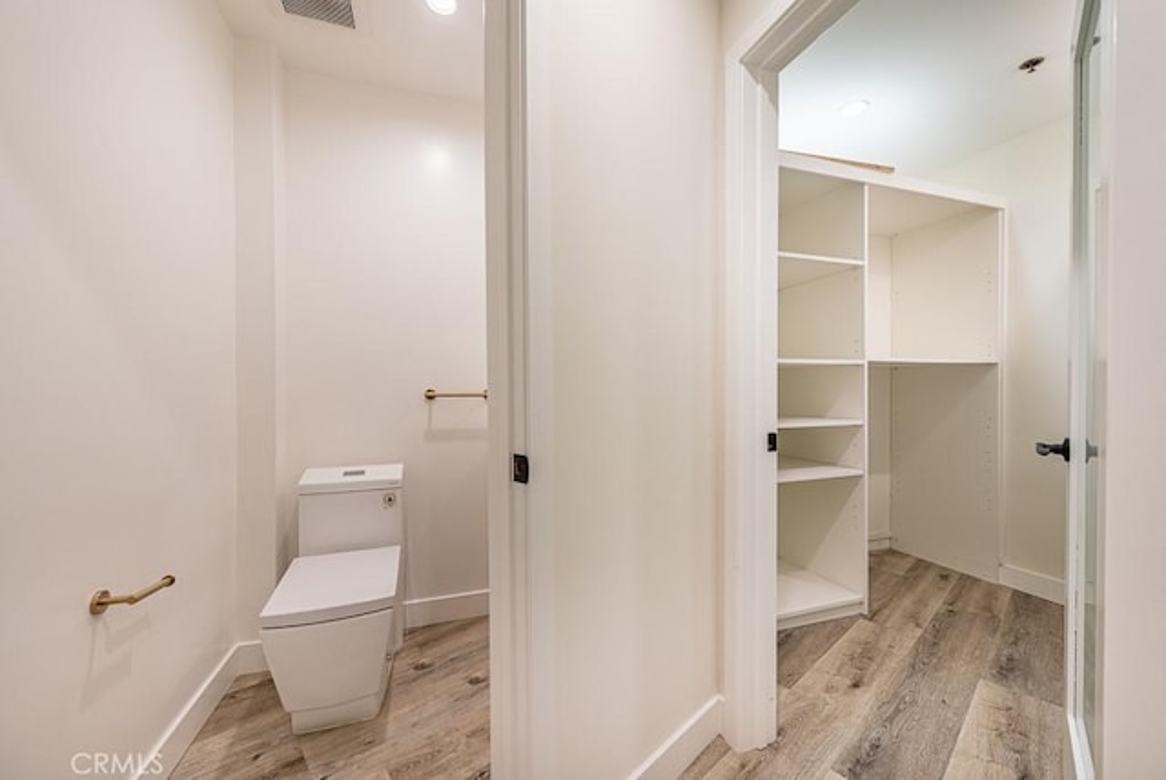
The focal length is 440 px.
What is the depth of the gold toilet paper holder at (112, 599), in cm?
103.4
